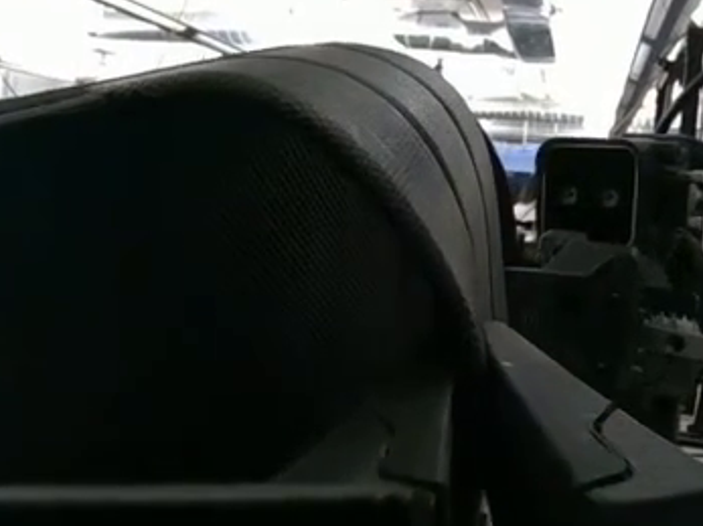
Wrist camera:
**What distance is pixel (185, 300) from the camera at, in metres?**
Approx. 0.104m.

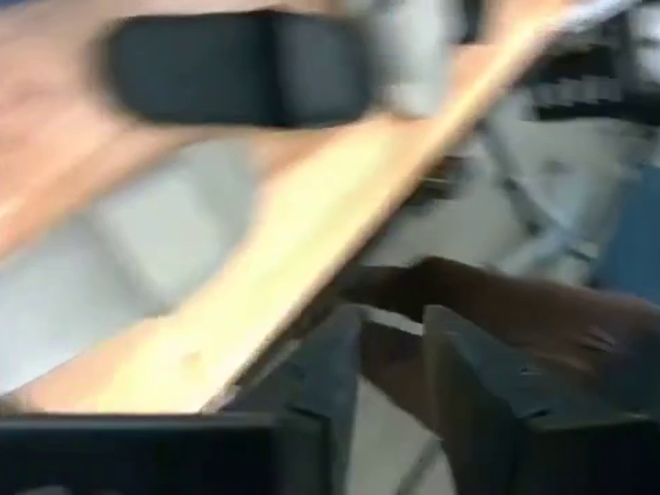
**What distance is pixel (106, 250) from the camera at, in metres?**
Approx. 0.321m.

